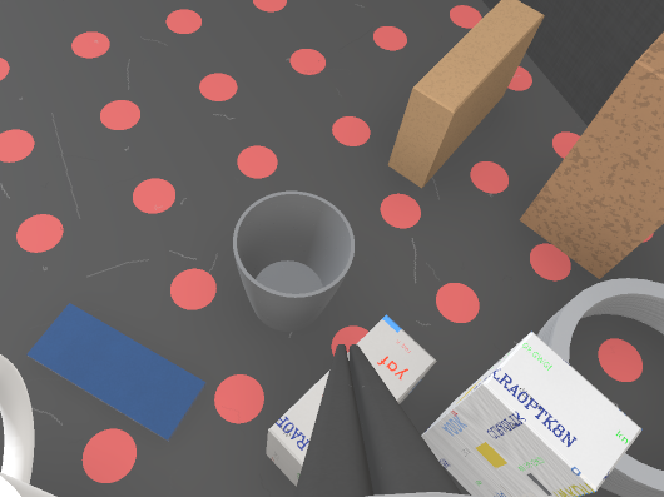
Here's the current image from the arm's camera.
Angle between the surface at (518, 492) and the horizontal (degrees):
90
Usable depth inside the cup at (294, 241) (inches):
2
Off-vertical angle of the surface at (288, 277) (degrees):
90
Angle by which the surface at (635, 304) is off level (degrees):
90
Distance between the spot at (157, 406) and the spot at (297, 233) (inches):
4
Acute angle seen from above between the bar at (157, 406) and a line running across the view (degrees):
28
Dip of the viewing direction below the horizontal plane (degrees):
61
